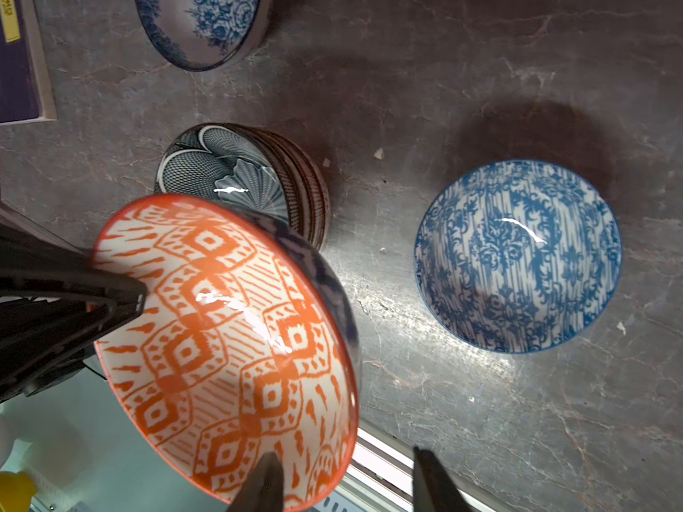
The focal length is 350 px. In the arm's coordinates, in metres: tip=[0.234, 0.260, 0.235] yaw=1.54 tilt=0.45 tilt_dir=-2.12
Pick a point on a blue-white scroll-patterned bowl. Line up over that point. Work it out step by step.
Blue-white scroll-patterned bowl: at (516, 244)
Where the gripper would land: (438, 290)
Offset right in the picture ≈ 0.050 m
Offset up in the picture ≈ 0.029 m
Picture right, in the arm's axes = (cos(yaw), sin(yaw)) = (cos(1.54), sin(1.54)) = (0.031, 1.000)
Picture up, in the arm's axes = (-sin(yaw), cos(yaw)) = (-1.000, 0.031)
Move = offset right * picture right + offset up * picture up = 0.050 * (0.031, 1.000) + 0.029 * (-1.000, 0.031) = (-0.027, 0.051) m
Target = tip + move = (0.234, 0.260) + (-0.027, 0.051) = (0.207, 0.311) m
Distance to move = sqrt((-0.027)^2 + 0.051^2) = 0.058 m
Lined up before the move (within 0.02 m)? 0.058 >= 0.02, so no
